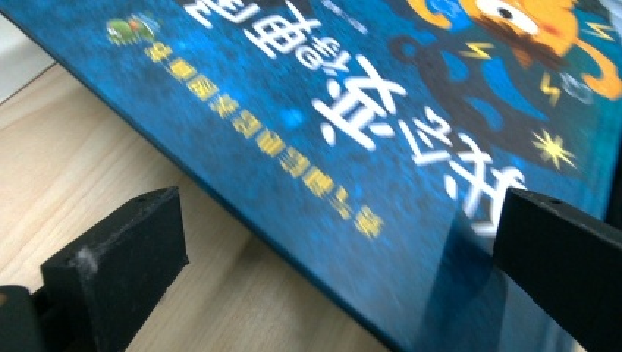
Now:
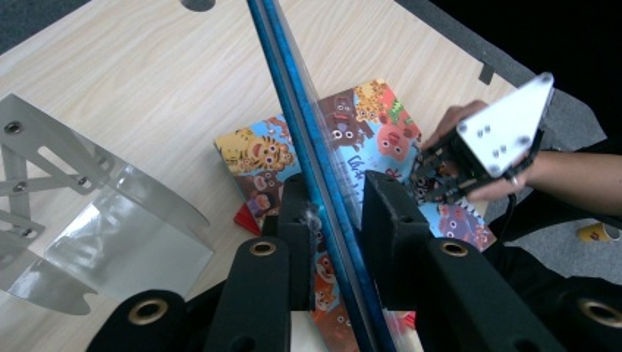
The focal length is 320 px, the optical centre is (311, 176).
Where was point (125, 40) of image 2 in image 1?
out of view
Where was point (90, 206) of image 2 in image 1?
out of view
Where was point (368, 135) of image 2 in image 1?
out of view
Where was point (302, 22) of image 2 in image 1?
out of view
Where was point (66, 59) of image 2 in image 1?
out of view
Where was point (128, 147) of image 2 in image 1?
out of view
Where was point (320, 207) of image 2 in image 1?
moved
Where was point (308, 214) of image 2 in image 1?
on the gripper
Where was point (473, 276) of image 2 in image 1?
on the gripper
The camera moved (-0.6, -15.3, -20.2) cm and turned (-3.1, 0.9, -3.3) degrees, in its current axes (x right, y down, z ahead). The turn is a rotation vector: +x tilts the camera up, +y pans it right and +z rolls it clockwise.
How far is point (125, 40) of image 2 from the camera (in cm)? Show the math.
Same point in image 1: out of view, so can't triangulate
Depth ≈ 40.5 cm
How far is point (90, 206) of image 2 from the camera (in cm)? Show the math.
Same point in image 1: out of view, so can't triangulate
Depth ≈ 32.7 cm
